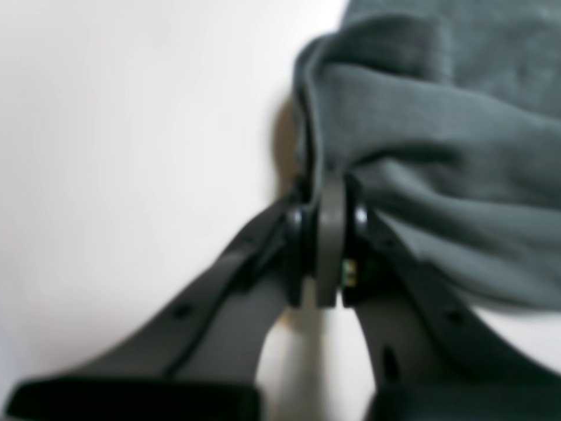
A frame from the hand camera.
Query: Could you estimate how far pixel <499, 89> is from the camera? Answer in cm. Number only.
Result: 10.6
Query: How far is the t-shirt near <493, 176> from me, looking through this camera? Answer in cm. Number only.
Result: 10.5
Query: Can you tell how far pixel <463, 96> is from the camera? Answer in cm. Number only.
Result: 10.4
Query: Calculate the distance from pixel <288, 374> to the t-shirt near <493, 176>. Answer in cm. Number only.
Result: 11.1
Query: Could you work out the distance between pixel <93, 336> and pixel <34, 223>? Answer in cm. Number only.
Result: 5.0
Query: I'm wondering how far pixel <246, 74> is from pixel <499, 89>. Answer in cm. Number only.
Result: 9.2
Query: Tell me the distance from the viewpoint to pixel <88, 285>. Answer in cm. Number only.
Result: 13.5
